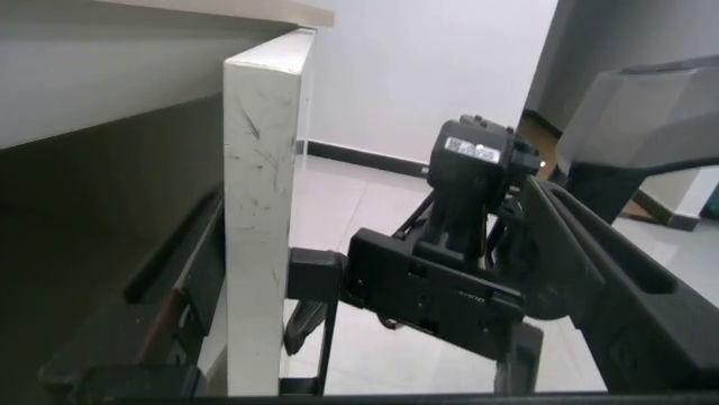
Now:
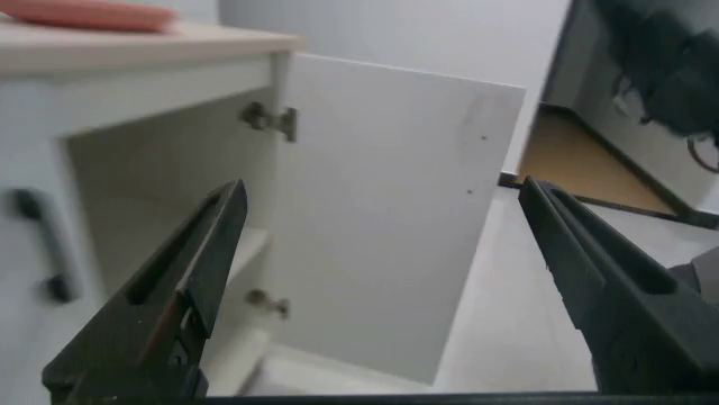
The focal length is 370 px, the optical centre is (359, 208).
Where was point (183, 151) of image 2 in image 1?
[110, 180]
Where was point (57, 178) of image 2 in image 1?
out of view
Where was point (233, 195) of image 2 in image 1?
on the gripper
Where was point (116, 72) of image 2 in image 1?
out of view
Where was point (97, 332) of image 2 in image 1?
on the gripper
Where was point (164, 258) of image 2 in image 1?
on the gripper
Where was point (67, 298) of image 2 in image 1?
out of view
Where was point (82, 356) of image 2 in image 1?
on the gripper
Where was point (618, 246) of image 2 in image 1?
on the gripper
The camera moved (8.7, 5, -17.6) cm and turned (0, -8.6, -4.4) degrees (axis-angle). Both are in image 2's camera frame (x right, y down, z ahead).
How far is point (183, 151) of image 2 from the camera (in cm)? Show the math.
Same point in image 1: (110, 180)
Lens distortion: small
Without the rotation = (110, 180) rotated by (0, 8.6, 4.4) degrees = (186, 167)
Parallax in y = 167 - 151 = 16 px
Pixels from centre = 167 - 208 = -41 px
Depth = (focal length × move down - pixels from centre × move ahead) / parallax = (370 × 5 - (-41) × (-17.6)) / 16 = (1850 - 721.6) / 16 = 1128.4 / 16 = 70.5 cm
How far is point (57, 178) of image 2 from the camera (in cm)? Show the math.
Same point in image 1: out of view, so can't triangulate
Depth by eye ≈ 30.6 cm
